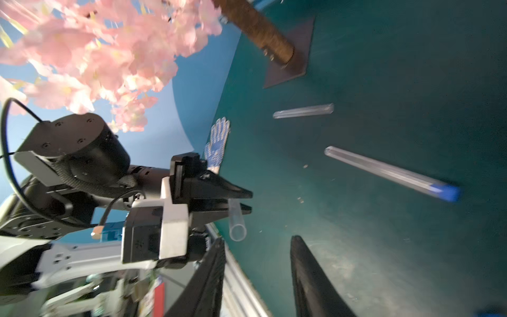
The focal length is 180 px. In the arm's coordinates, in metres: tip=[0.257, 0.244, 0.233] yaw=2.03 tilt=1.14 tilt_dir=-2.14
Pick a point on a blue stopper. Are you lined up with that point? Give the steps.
Blue stopper: pixel (449, 194)
Where the gripper would land, going straight down: (382, 241)
Gap right in the picture: about 0.075 m
Gap up in the picture: about 0.046 m
Picture right, in the arm's axes = (cos(yaw), sin(yaw)) = (cos(2.03), sin(2.03)) = (-0.443, 0.896)
Picture up, in the arm's axes = (-sin(yaw), cos(yaw)) = (-0.896, -0.443)
Move = gap right * picture right + gap up * picture up = 0.075 * (-0.443, 0.896) + 0.046 * (-0.896, -0.443) = (-0.074, 0.047) m
Target = tip + move = (0.257, 0.244) + (-0.074, 0.047) = (0.183, 0.291) m
Distance to move = sqrt((-0.074)^2 + 0.047^2) = 0.088 m
Lined up (within 0.02 m)? 0.088 >= 0.02, so no
